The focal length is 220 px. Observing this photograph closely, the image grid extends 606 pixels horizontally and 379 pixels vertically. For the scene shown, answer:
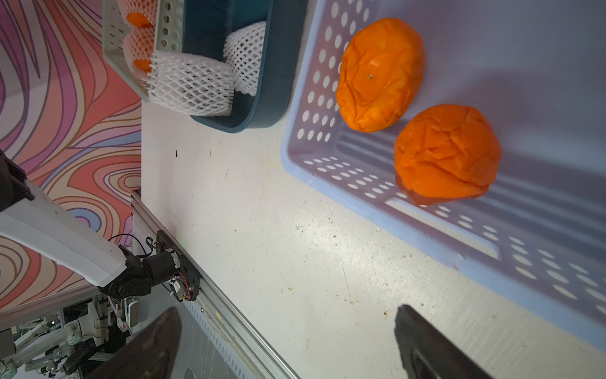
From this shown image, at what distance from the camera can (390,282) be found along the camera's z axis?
0.785 feet

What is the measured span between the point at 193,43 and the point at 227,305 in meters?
0.421

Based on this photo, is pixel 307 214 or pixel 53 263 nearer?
pixel 307 214

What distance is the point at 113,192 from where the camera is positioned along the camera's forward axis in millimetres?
637

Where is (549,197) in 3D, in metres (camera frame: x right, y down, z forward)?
(0.173, 0.005, 0.167)

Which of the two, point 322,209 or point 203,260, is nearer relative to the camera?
point 322,209

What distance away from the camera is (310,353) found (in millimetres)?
313

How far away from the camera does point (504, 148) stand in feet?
0.579

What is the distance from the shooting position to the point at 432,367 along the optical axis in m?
0.073

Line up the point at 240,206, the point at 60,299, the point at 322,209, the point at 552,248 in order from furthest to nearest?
the point at 60,299
the point at 240,206
the point at 322,209
the point at 552,248

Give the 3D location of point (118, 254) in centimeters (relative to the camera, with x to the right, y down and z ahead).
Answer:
(-35.8, 11.9, 41.1)

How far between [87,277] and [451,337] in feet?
1.793

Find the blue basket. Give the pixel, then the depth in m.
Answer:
(362, 206), 0.160 m

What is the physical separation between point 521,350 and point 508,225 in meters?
0.094

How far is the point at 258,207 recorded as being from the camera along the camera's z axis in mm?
345

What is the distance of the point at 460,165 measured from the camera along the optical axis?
144 mm

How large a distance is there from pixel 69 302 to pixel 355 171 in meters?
0.910

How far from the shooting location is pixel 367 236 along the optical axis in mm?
248
